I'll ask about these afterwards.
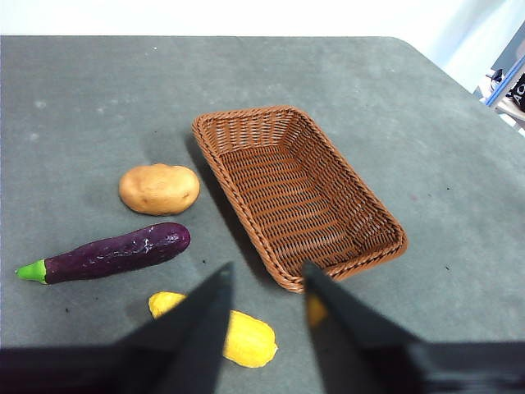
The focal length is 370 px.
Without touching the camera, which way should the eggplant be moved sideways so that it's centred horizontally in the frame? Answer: right
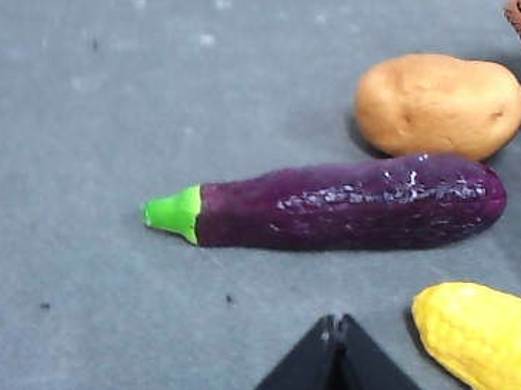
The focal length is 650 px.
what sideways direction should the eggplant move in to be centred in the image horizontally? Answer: left
